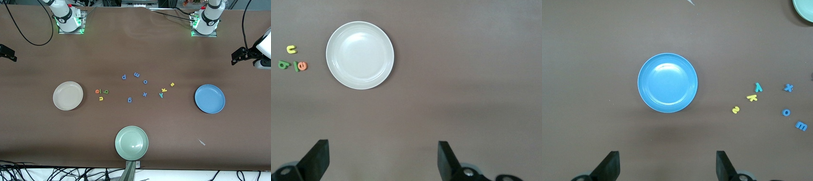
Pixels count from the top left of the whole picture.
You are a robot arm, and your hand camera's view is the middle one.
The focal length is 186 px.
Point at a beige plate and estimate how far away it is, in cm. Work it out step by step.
Position in the image: (360, 55)
Endpoints: (325, 55), (394, 55)
Apparent size = 394 − 325 = 69 px
Actual size ≈ 20.1 cm
Distance = focal length × actual size ÷ apparent size = 186 × 20.1 ÷ 69 = 54.2 cm
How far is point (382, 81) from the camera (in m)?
0.559
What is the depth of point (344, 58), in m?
0.564
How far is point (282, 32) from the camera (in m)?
0.554
